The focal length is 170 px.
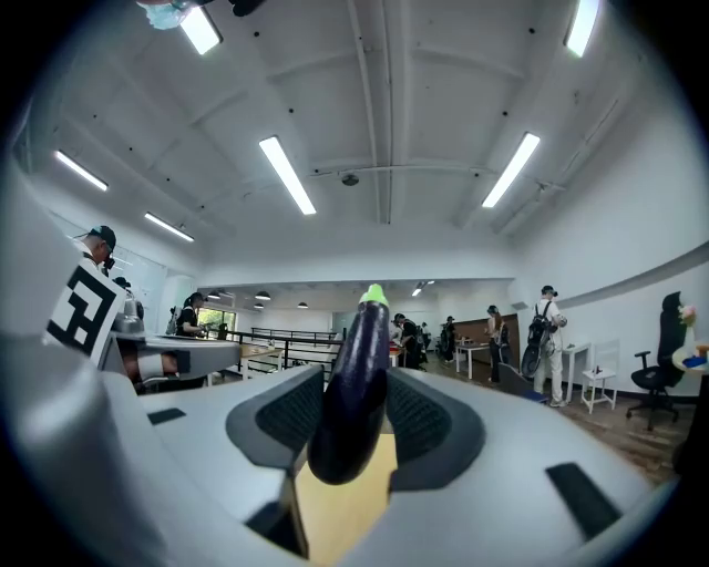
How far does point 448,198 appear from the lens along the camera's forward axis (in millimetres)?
2779

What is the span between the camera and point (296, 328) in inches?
228.74

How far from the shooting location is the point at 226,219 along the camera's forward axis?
351.6 centimetres

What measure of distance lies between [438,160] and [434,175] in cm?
32.5

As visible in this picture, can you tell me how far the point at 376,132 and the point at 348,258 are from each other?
227.1 centimetres

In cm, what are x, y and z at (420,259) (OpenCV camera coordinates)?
(126.8, -49.1, 322.3)

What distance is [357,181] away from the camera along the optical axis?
1767 millimetres

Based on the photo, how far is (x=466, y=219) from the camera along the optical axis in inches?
117.22

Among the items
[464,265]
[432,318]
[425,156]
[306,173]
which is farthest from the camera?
[432,318]

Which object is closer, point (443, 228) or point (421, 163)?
point (421, 163)

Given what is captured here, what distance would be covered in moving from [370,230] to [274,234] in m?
2.373

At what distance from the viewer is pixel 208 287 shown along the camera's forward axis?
379.0cm

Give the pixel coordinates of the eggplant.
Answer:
(355, 382)

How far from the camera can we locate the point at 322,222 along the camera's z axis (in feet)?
12.188

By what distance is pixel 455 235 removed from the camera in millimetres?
3271

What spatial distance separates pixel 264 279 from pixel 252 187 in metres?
1.978

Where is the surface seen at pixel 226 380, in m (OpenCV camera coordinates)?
(-2.640, 1.947, 2.580)

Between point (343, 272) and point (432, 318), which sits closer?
point (343, 272)
